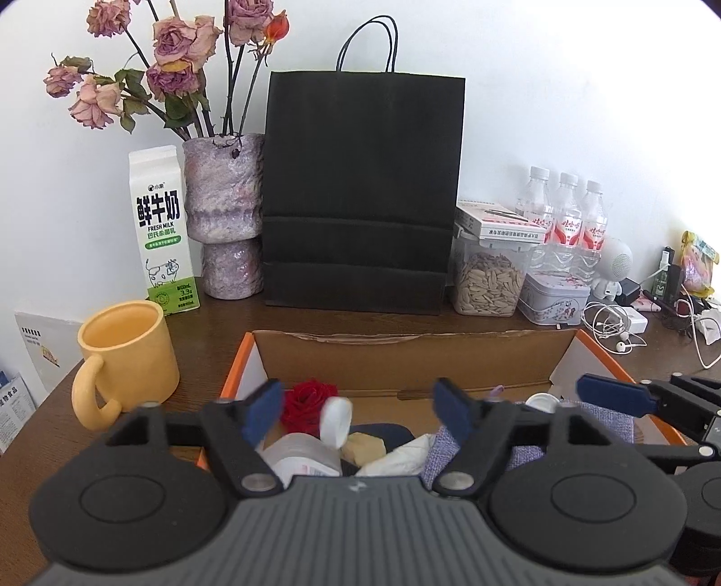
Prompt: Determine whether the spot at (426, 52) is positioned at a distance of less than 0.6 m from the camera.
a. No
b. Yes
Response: b

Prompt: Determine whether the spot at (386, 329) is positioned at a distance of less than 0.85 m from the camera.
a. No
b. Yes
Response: b

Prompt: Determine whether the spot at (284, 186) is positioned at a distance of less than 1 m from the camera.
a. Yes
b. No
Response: a

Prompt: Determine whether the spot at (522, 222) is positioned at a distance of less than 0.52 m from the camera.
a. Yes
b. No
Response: a

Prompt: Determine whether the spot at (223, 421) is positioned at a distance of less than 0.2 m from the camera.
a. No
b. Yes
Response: b

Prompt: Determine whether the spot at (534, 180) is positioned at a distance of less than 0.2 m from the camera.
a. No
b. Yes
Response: a

